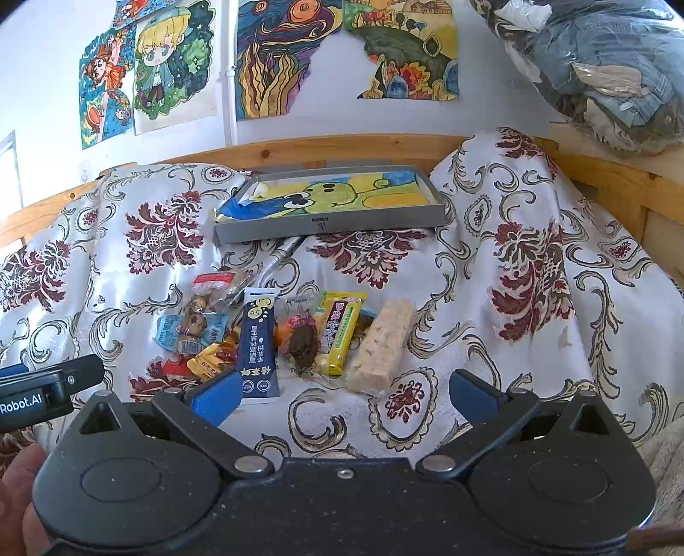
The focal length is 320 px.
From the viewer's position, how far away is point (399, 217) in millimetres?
449

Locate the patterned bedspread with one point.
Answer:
(535, 278)

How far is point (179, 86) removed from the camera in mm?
610

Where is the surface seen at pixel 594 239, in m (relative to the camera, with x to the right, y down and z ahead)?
(0.326, -0.073, 0.324)

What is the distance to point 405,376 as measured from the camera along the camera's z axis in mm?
269

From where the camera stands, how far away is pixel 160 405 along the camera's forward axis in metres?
0.074

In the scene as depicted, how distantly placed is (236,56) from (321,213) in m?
0.531

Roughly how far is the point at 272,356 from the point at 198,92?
2.357 feet

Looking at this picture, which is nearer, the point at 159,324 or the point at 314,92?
the point at 159,324

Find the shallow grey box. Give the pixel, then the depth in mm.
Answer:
(329, 225), 459 mm

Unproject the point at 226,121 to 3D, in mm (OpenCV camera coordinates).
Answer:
(-294, -424, 663)

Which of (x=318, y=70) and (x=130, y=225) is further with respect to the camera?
(x=318, y=70)

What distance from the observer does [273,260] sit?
1.402 ft

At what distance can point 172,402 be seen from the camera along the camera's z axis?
0.077 meters

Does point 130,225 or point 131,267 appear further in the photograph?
point 130,225

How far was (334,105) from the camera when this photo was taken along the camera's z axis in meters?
0.648

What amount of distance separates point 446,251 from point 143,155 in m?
0.815

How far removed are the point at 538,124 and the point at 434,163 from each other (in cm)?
33.3

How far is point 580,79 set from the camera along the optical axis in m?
0.311
